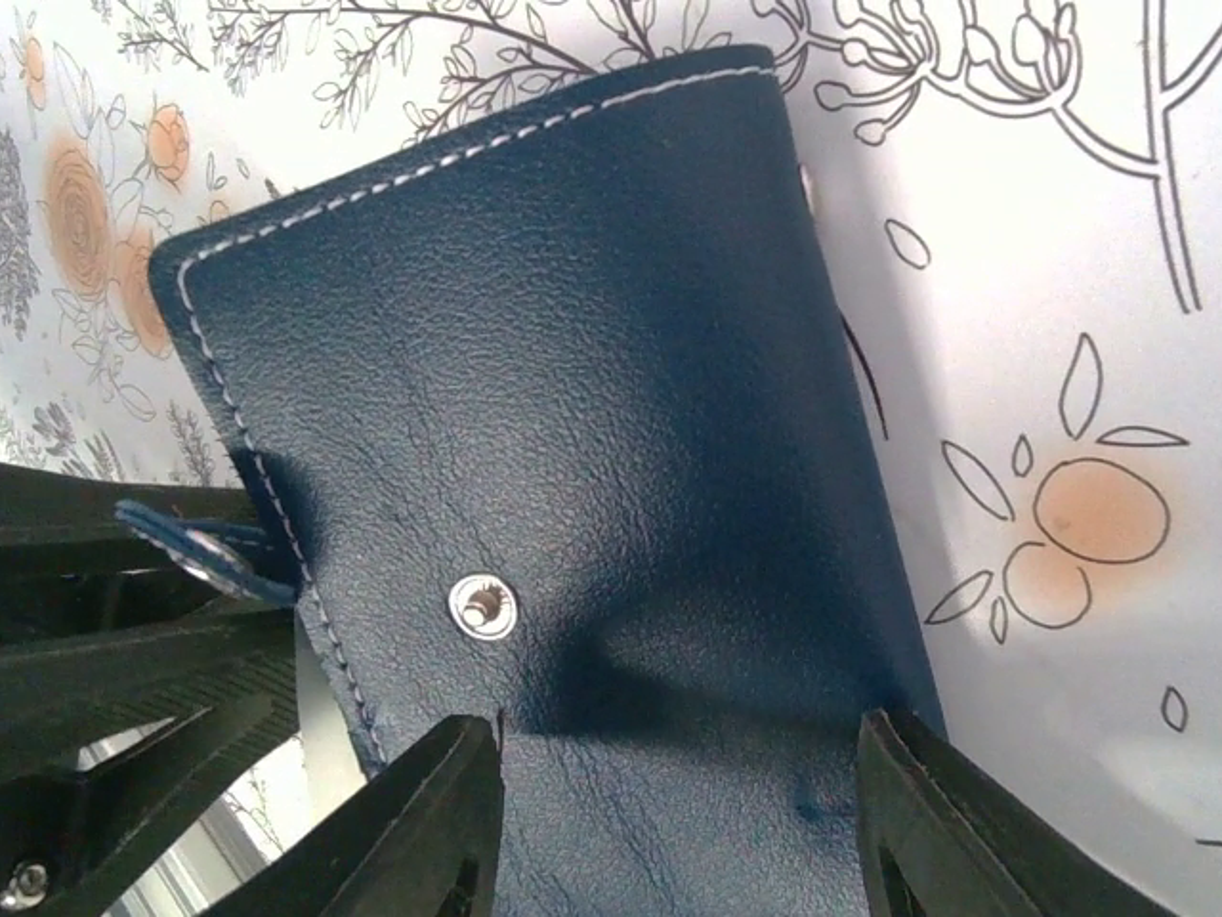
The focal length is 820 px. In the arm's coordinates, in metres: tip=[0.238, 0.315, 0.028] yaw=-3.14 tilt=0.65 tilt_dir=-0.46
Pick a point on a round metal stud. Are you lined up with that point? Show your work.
Round metal stud: pixel (482, 604)
Where the gripper would land, going straight down: (698, 750)
Offset right in the image ≈ -0.024 m
Offset up in the image ≈ 0.017 m
Image right, in the arm's axes = (cos(yaw), sin(yaw)) = (cos(-3.14), sin(-3.14)) = (-1.000, -0.002)
Image up, in the arm's axes = (-sin(yaw), cos(yaw)) = (0.002, -1.000)
Move = offset right × image right + offset up × image up = -0.024 × (-1.000, -0.002) + 0.017 × (0.002, -1.000) = (0.024, -0.017) m
New position = tip + move = (0.238, 0.315) + (0.024, -0.017) = (0.262, 0.298) m
Length of the move = √(0.024² + (-0.017)²) = 0.029 m
Lined up (within 0.02 m)? 0.029 ≥ 0.02, so no
